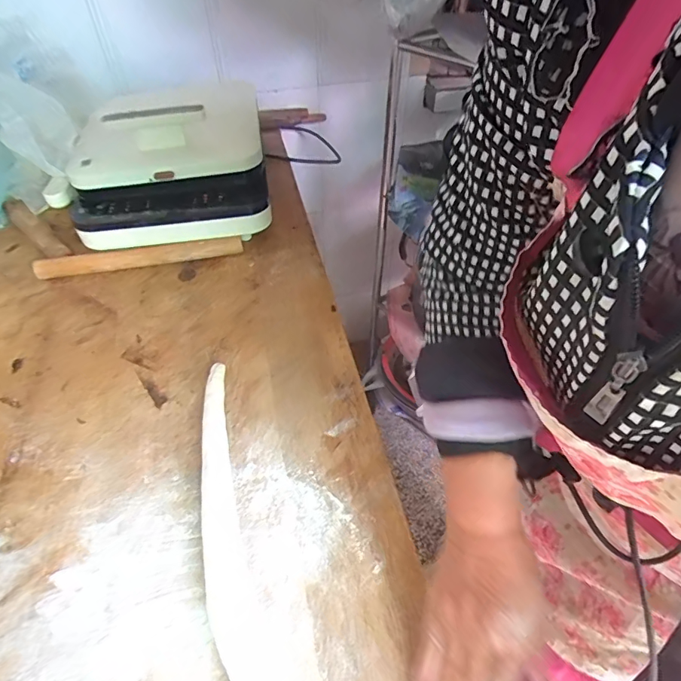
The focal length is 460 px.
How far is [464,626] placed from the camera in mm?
337

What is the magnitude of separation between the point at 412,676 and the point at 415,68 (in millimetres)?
1101

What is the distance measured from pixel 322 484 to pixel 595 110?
1.219 ft

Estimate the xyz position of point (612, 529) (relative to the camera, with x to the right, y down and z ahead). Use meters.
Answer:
(0.250, 0.175, 0.425)

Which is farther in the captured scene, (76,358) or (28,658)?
(76,358)

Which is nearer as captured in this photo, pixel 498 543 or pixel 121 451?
pixel 498 543

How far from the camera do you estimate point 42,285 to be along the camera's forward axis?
0.67 meters

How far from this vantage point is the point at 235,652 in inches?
14.05

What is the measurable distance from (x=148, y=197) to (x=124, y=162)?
66 millimetres

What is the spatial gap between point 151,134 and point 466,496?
2.099 ft

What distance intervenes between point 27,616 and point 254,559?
7.58 inches

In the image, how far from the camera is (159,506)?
44.0 centimetres

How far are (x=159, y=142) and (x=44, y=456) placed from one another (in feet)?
1.51

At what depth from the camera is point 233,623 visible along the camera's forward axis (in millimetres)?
369

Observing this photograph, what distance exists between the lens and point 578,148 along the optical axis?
203mm

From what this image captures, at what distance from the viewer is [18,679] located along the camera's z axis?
346 mm

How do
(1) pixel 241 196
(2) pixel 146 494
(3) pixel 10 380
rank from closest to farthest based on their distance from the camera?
(2) pixel 146 494 < (3) pixel 10 380 < (1) pixel 241 196

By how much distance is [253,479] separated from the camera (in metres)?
0.46

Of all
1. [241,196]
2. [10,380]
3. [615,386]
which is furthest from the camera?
[241,196]

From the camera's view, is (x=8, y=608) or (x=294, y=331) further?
(x=294, y=331)

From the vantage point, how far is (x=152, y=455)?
1.574 ft

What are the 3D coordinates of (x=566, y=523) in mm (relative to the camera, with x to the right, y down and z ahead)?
(261, 213, 534)

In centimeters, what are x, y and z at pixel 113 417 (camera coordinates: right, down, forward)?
(-25.8, 8.8, 51.3)
